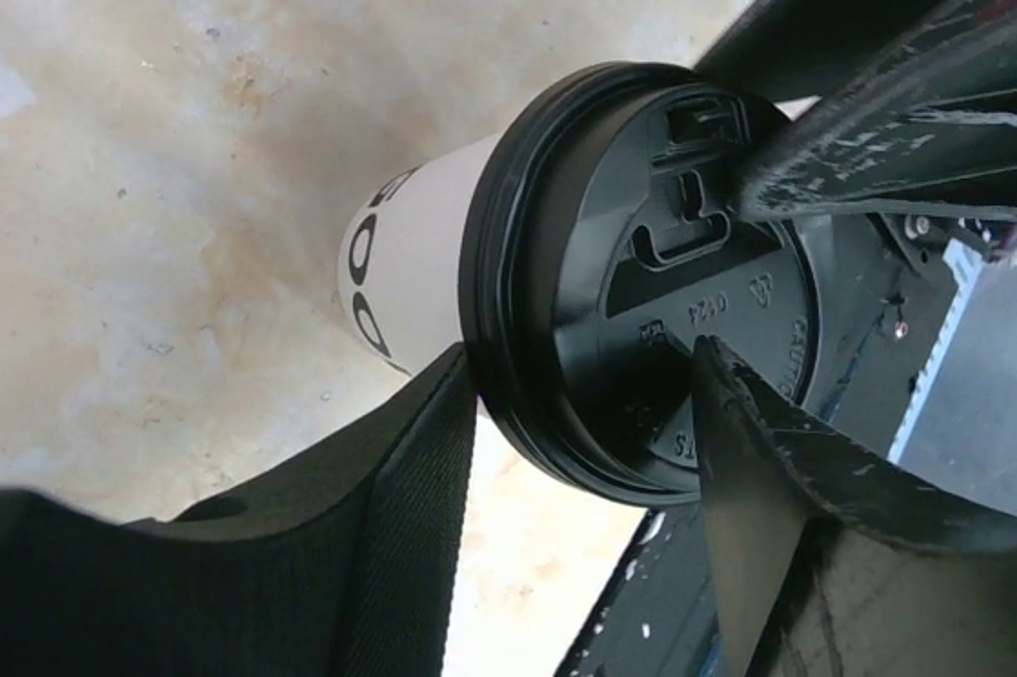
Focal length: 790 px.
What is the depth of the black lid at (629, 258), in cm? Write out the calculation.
True size ≈ 8.5 cm
Opposite edges: (595, 67), (674, 500)
Size in the image = √((674 − 595)² + (500 − 67)²) = 440 px
Distance = focal length × true size ÷ size in the image = 790 × 8.5 ÷ 440 = 15.3 cm
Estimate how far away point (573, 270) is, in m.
0.14
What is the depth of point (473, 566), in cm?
25.9
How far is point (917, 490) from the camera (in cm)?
7.9
